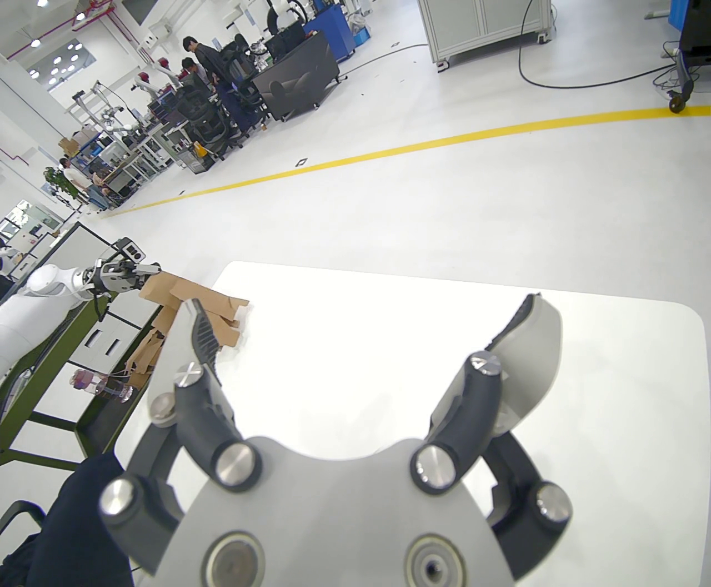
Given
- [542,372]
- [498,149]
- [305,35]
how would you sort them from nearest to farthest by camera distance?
[542,372], [498,149], [305,35]

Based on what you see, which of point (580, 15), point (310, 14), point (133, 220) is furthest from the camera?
point (133, 220)

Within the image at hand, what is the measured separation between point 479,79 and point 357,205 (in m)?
1.63

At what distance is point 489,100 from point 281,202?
1800 mm

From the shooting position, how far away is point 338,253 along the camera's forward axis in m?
1.59

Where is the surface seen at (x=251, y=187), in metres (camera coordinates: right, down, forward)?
(-0.992, -0.966, 2.731)

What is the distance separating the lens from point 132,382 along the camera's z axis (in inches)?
36.89

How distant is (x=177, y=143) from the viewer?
343.7 centimetres

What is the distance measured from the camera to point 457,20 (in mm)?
2219

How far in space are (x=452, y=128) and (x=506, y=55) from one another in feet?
4.02

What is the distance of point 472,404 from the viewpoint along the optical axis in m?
0.06

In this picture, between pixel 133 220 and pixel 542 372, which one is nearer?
pixel 542 372

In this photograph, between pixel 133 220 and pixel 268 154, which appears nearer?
pixel 268 154

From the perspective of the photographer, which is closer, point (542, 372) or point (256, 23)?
point (542, 372)

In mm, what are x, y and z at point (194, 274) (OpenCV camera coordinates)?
(-1260, -51, 2153)

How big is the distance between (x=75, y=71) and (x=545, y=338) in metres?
8.08

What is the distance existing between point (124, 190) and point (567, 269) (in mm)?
6375

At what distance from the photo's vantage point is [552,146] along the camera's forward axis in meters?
1.33

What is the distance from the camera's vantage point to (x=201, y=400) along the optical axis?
2.78 inches

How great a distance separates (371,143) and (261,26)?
2.61 metres

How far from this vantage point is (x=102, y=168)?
164.08 inches

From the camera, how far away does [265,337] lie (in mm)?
598

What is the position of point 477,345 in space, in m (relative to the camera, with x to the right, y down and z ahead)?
(0.194, 0.096, 0.385)
